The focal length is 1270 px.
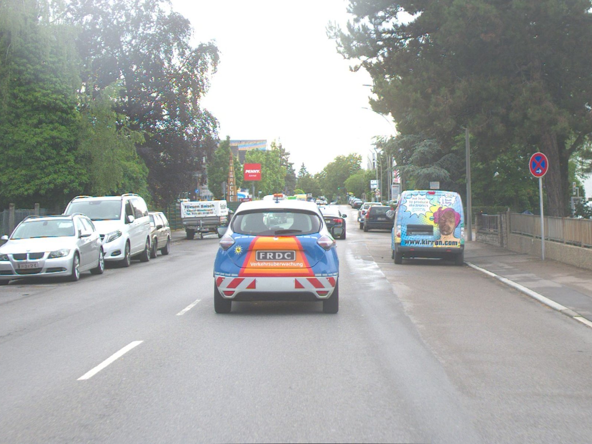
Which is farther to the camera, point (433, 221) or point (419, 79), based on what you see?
point (419, 79)

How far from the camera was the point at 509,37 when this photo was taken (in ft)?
109

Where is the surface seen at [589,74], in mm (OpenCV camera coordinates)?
(8066, -4026, 34777)

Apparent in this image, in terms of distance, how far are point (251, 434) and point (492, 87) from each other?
26719mm

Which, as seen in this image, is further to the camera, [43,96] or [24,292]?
[43,96]

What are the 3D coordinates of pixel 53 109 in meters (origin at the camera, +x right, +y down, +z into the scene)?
(-8.17, -3.77, 42.73)

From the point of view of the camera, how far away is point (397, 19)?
37.0m

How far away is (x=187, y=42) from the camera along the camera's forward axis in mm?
68390

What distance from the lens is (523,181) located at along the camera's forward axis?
66696 millimetres

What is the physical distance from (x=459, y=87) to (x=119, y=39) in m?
37.3

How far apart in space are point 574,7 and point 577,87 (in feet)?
11.1

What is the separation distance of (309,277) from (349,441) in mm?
8147

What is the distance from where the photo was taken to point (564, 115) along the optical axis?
33189 millimetres

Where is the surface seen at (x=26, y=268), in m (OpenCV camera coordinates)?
(-5.58, 0.96, 26.32)

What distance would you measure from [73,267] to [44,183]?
637 inches

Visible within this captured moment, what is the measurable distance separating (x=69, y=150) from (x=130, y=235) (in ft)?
37.0

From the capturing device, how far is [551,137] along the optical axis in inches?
1453

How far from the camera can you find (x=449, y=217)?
3101 cm

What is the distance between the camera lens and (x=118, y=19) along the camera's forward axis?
62500 mm

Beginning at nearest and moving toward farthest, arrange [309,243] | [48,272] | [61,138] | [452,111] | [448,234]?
1. [309,243]
2. [48,272]
3. [448,234]
4. [452,111]
5. [61,138]

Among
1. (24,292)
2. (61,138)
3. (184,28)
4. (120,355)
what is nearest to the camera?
(120,355)

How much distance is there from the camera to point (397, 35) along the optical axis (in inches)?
1449
